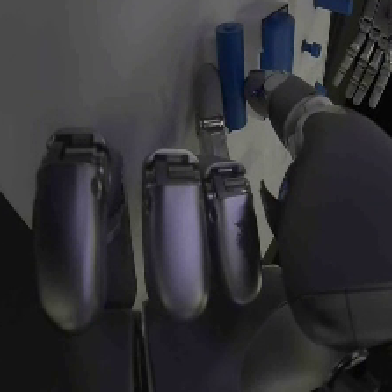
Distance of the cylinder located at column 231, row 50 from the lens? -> 11.2cm
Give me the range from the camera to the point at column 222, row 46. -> 11.3cm
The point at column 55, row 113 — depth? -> 8.6cm
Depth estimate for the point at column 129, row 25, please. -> 9.2cm
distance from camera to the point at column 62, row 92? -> 8.5cm
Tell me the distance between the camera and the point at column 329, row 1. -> 18.0cm
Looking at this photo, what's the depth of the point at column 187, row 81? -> 12.7cm
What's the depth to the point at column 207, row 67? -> 12.7cm
